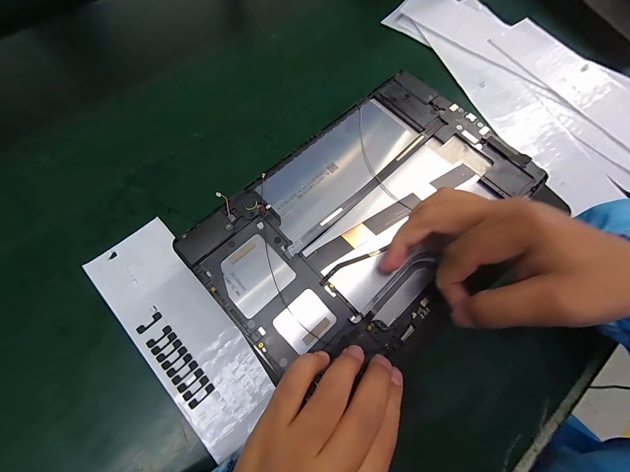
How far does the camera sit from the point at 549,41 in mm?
335

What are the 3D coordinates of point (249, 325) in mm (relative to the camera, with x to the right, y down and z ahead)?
(-40, 55, 173)

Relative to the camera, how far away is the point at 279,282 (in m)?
0.18

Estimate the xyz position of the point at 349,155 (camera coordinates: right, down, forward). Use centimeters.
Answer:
(2.7, -6.3, 21.8)

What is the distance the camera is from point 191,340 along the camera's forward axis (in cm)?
21.6

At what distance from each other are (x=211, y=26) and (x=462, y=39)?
71.1 centimetres

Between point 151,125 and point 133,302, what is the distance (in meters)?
0.71

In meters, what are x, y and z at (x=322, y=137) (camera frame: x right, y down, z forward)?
(0.006, -0.079, 0.223)

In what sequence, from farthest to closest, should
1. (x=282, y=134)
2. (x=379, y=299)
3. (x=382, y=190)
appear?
(x=282, y=134)
(x=382, y=190)
(x=379, y=299)

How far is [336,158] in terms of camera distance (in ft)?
0.71

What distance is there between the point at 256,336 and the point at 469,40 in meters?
0.41

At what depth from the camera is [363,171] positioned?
0.702 ft

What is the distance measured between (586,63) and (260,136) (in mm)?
780

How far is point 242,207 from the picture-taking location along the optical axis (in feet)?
0.64

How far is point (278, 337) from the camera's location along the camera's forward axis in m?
0.17

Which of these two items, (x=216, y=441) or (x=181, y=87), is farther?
(x=181, y=87)

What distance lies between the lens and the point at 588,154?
28.5cm

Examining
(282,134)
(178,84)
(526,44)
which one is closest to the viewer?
(526,44)

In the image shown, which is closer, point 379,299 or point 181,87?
point 379,299

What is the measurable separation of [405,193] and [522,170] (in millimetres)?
94

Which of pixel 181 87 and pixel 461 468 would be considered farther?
pixel 181 87

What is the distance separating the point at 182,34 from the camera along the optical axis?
74.7 cm

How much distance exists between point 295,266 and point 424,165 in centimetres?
12.7
